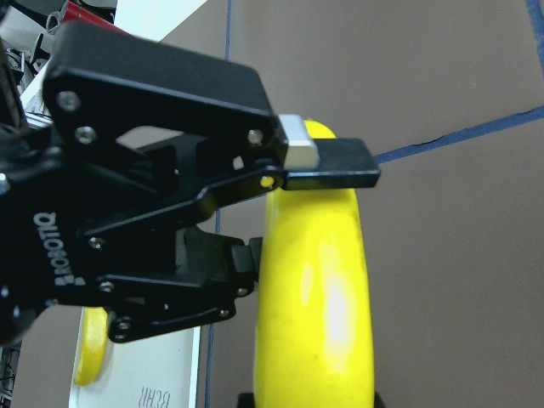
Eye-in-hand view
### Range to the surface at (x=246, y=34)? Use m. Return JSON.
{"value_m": 0.596}

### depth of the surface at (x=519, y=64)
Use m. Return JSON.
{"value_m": 0.313}

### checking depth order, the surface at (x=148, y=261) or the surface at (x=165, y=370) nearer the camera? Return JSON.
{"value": "surface at (x=148, y=261)"}

